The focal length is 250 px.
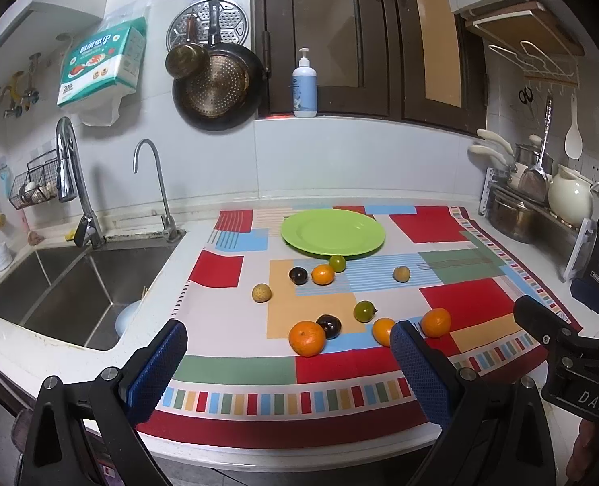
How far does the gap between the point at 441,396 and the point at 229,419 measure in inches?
8.17

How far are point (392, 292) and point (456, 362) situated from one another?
152 mm

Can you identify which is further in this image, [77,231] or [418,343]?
[77,231]

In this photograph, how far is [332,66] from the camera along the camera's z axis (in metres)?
0.54

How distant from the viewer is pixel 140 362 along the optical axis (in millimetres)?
66

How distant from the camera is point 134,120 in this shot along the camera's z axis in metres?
0.48

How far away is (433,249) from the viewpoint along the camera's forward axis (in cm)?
46.9

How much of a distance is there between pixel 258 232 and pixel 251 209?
10.2cm

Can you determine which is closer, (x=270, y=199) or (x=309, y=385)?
(x=309, y=385)

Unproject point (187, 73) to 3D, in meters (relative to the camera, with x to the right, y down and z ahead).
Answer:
(-0.234, -0.367, 0.397)

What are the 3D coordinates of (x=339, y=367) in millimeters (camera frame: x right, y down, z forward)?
(45, 136, 244)

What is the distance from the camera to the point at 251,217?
593 millimetres

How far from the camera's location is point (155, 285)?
14.60 inches

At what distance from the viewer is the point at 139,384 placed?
5.8cm

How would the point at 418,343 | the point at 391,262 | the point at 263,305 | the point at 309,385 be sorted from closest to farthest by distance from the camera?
the point at 418,343 → the point at 309,385 → the point at 263,305 → the point at 391,262

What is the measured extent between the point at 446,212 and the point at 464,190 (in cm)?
12.8

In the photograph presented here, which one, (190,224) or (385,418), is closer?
(385,418)

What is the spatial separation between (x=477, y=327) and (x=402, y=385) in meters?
0.16

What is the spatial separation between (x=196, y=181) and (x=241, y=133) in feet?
0.56

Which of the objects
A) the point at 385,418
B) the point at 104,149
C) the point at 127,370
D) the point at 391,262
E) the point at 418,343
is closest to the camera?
the point at 127,370

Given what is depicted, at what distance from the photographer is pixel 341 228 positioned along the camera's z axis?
541 millimetres

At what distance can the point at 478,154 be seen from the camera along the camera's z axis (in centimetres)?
55.5

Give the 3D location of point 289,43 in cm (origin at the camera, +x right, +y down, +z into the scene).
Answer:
(-1.8, -52.3, 48.9)
